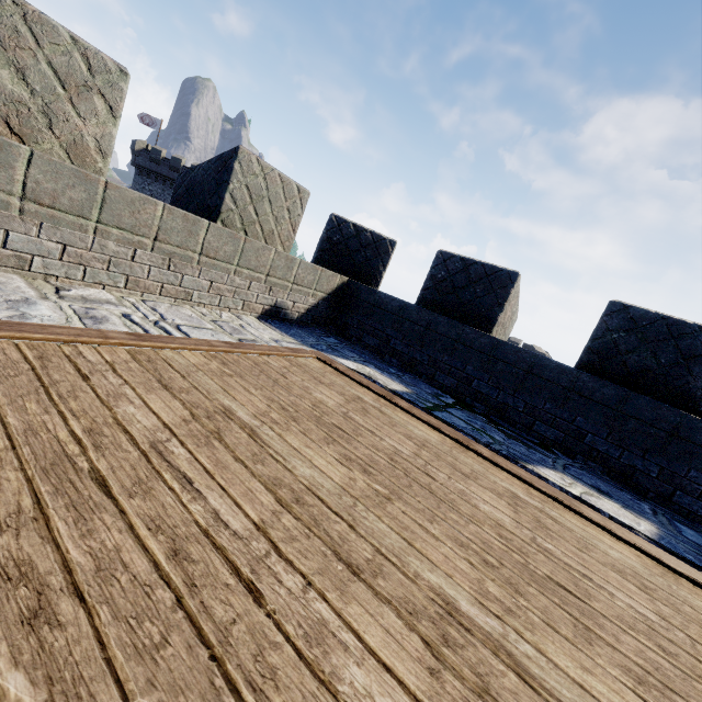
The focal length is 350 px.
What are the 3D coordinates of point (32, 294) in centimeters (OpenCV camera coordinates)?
(-246, -44, 271)

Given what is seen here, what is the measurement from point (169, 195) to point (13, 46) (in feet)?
178

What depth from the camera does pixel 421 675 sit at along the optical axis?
105 centimetres

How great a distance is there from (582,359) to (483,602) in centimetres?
411

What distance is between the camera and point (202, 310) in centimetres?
427

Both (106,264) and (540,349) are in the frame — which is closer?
(106,264)

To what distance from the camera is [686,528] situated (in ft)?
11.2

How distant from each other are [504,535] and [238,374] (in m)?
2.10

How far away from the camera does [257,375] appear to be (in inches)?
114

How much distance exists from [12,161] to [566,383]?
19.3 feet

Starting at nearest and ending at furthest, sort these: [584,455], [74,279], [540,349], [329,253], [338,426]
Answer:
[338,426], [74,279], [584,455], [329,253], [540,349]

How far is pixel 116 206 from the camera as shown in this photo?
3.31m

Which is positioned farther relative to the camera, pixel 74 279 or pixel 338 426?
pixel 74 279

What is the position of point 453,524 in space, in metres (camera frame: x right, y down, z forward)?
(0.56, 0.95, 1.91)

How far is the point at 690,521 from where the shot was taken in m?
3.67

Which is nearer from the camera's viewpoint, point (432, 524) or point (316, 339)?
point (432, 524)

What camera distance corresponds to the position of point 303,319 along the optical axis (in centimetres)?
596

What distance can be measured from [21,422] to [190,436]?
64cm

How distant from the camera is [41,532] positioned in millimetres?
1021

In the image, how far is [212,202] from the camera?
4.45 metres

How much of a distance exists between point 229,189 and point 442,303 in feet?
11.4

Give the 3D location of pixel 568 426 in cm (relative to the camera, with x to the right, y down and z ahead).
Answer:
(273, 94, 440)

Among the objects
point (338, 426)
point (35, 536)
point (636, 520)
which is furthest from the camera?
point (636, 520)
